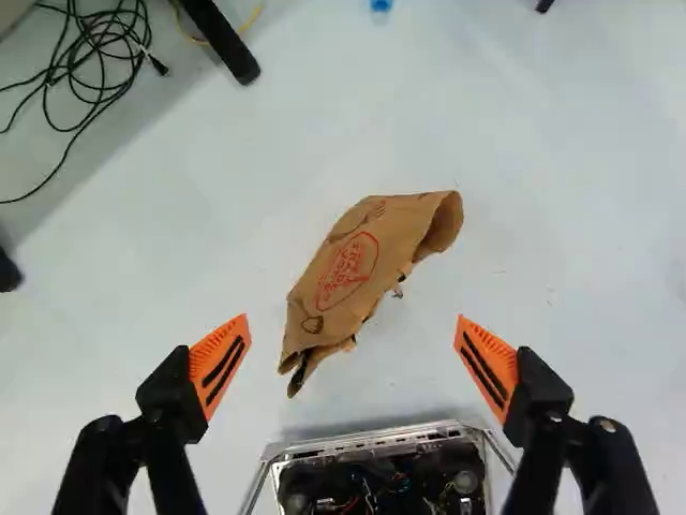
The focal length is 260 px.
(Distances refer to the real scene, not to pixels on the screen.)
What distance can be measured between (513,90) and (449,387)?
0.812 metres

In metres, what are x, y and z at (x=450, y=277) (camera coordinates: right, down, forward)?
(0.261, 0.025, 0.685)

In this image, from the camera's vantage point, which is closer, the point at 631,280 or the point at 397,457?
the point at 397,457

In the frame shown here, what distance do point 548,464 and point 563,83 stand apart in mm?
949

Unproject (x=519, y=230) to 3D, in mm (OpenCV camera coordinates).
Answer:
(443, -101, 680)

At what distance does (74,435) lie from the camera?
70.7cm

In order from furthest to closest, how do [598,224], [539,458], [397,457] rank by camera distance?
1. [598,224]
2. [397,457]
3. [539,458]

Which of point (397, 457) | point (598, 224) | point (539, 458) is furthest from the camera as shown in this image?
point (598, 224)

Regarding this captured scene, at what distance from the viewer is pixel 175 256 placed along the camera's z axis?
2.246ft

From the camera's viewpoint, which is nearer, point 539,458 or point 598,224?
point 539,458

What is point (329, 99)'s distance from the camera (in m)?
0.667

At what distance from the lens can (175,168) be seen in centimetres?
67.5

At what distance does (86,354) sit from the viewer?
0.697 metres

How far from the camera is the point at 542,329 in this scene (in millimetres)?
689

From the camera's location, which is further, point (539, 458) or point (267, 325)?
point (267, 325)

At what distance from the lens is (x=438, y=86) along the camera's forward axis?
2.188 ft

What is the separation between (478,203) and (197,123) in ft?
2.524

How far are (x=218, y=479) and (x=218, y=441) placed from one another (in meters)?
0.111

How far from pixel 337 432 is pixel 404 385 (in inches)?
8.91

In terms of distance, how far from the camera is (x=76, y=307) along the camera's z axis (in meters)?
0.692

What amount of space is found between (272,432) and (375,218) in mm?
644

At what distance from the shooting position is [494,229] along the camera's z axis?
2.231ft

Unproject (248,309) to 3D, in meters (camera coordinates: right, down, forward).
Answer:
(-0.281, 0.112, 0.689)
